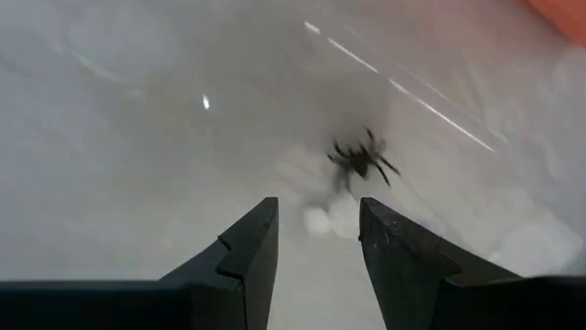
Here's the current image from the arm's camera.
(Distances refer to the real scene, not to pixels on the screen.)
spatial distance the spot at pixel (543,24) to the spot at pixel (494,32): 2.2 cm.
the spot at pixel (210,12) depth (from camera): 11.7 cm.
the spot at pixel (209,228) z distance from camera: 14.8 cm.
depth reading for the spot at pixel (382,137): 14.1 cm.
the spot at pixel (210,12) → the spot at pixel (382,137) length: 8.6 cm.
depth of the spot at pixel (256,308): 7.0 cm.
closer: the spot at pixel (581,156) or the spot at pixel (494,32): The spot at pixel (494,32).
